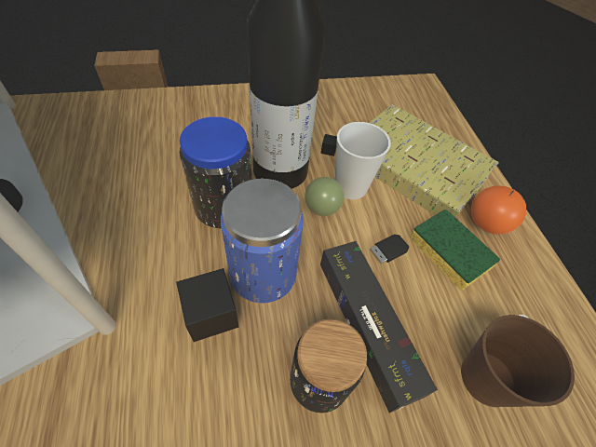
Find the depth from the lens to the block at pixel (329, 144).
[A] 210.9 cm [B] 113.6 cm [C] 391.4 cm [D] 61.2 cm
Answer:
D
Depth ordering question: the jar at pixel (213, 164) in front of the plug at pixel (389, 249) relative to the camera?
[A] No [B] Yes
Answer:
B
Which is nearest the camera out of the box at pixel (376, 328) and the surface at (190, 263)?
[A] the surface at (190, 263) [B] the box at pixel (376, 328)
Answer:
B
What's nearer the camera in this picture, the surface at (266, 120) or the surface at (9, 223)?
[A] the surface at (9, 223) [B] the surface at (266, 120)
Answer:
A
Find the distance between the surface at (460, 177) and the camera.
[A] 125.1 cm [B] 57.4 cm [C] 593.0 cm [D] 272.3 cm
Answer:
B
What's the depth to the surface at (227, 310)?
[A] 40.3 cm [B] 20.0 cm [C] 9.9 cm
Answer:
A
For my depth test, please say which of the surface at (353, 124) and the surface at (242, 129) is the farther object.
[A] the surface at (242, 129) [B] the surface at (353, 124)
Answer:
B
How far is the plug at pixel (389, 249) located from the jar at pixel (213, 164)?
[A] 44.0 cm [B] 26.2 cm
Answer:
B
